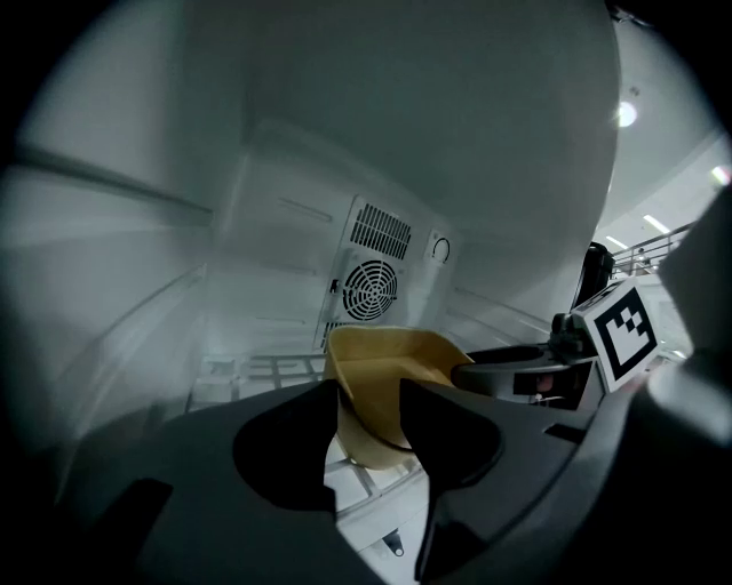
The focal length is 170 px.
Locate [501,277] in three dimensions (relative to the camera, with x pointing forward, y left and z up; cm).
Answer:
(23.8, -21.4, 2.8)

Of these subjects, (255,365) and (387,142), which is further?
(255,365)

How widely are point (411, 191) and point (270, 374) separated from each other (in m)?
0.291

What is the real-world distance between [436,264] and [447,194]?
0.423ft

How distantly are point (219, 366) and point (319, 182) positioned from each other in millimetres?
223

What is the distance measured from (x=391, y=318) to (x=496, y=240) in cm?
21.4

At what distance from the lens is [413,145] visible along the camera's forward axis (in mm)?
113

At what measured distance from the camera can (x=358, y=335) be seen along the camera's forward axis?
14.0cm

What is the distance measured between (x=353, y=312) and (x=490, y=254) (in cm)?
24.5

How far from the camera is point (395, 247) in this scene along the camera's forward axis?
9.00 inches

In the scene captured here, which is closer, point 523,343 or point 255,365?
point 255,365

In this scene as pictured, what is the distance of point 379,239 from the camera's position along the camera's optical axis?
0.210 meters

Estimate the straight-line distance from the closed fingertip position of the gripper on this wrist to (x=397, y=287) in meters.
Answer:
0.152

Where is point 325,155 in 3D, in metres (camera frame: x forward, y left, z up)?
(0.141, 0.042, 0.137)

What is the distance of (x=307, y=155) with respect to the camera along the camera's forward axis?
0.438 feet

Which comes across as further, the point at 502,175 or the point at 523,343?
the point at 523,343

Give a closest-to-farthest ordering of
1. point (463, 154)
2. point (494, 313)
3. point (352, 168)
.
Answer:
point (463, 154) < point (352, 168) < point (494, 313)

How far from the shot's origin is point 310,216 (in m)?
0.159

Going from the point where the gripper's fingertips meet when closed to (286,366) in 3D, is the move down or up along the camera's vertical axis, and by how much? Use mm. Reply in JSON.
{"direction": "down", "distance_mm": 39}

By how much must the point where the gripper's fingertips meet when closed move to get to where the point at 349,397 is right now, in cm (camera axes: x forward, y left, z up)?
(-1.6, 1.9, -0.8)

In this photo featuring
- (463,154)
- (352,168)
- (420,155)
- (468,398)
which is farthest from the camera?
(352,168)

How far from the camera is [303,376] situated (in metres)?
0.219

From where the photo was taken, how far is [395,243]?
8.91 inches

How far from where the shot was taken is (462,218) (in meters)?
0.222

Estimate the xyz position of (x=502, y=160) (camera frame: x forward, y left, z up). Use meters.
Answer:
(0.089, -0.099, 0.099)

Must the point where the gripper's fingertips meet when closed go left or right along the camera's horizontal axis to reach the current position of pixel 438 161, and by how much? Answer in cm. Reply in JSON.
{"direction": "right", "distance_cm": 5.4}

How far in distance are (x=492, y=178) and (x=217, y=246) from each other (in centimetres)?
24.6
